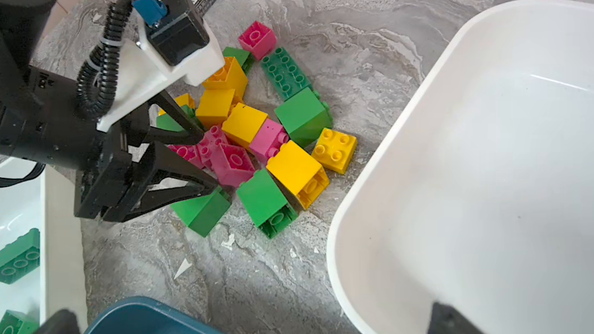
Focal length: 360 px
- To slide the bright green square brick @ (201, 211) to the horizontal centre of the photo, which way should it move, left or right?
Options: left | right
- right
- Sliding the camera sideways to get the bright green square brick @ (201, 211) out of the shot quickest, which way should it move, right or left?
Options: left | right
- right
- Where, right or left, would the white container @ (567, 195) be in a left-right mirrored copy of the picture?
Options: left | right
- left
